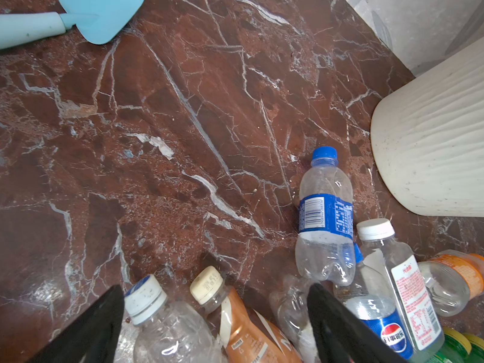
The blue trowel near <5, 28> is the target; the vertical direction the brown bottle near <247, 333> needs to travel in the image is up.
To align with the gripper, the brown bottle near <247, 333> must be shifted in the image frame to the left.
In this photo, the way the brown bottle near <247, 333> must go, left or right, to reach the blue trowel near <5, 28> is left.
